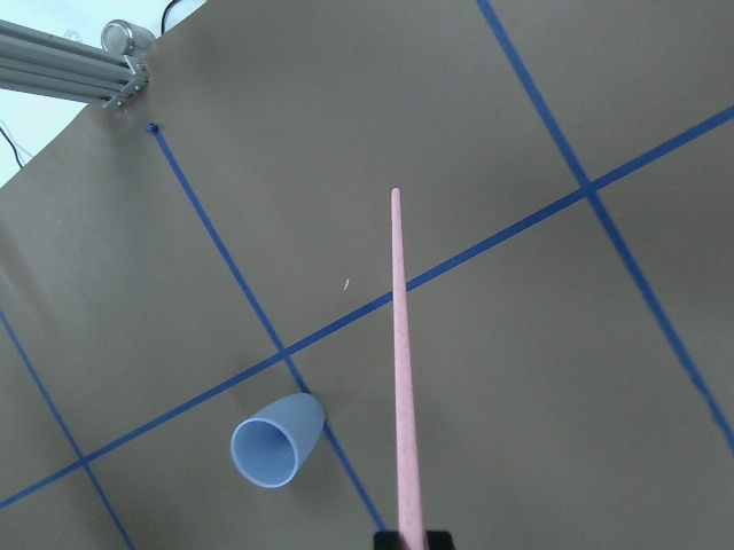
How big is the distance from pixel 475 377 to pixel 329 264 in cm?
20.9

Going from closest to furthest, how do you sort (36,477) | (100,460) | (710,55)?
(710,55), (100,460), (36,477)

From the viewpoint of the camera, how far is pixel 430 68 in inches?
21.50

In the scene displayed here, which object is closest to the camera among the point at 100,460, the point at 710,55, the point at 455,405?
the point at 710,55

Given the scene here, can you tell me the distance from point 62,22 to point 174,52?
211 mm

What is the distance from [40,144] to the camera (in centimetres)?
76.3

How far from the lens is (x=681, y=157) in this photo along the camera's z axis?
0.489m

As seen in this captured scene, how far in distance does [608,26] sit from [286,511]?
66.9 cm

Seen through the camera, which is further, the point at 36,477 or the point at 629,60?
the point at 36,477

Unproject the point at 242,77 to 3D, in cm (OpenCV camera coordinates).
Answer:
(-14.6, -22.7, 61.4)

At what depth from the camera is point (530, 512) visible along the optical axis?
593 mm

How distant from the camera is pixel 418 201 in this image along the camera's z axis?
574 mm

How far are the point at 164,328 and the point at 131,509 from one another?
29.9cm

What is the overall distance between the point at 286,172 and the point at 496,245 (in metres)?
0.253

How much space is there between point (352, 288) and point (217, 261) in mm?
182

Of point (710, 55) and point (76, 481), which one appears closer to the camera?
point (710, 55)

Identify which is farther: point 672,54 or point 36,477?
point 36,477

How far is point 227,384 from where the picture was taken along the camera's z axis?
694 millimetres

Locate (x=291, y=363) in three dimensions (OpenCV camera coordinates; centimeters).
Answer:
(-9.5, 11.3, 65.9)

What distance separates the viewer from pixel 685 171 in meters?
0.490

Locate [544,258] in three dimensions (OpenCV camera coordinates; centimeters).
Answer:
(18.0, -1.5, 54.2)

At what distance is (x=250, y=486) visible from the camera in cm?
71.0

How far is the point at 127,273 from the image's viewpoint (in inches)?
28.14
